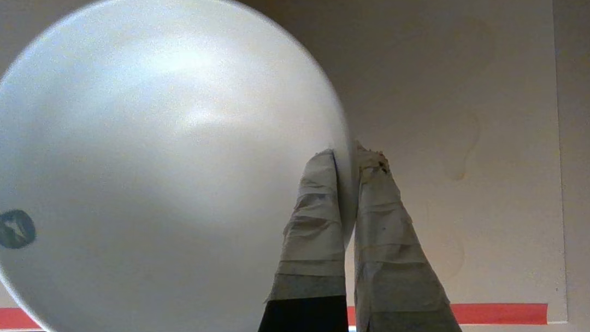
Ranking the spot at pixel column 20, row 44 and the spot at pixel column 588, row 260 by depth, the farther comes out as the spot at pixel column 20, row 44.
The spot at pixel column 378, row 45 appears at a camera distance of 17.6cm.
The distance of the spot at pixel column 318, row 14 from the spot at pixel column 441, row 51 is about 6.4cm.
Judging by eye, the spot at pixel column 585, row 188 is 15.4cm from the camera.
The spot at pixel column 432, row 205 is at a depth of 16.6cm.
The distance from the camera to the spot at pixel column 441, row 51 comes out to 17.5cm.
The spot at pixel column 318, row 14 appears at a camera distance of 17.6cm.
